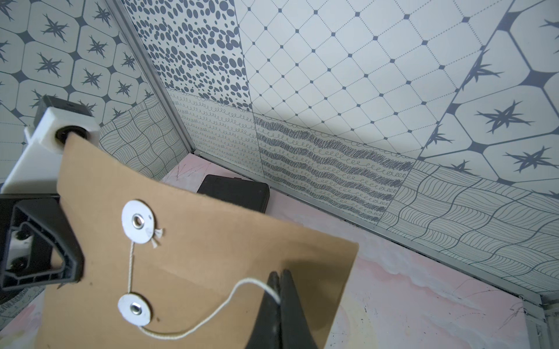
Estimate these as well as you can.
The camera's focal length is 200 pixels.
how far past the surface at (320, 110) is the surface at (100, 115), depth-wise
(Unit: cm) A rough figure will do. Number only.
Answer: 14
What's the straight distance from the surface at (100, 115) over to the surface at (258, 52), in cm? A rough figure will do. Number only.
Answer: 52
Say the depth of the surface at (62, 85). (Unit: cm) A rough figure will do. Number only.
Answer: 50
What's the camera depth reading for the surface at (354, 128), in cm? A rough figure will do. Number only.
Answer: 43
From the camera's point of view, is the surface at (463, 284) more than 100 cm away?
Answer: nope
Which object, the surface at (401, 40) or the surface at (258, 52), has more distance to the camera?
Answer: surface at (258, 52)
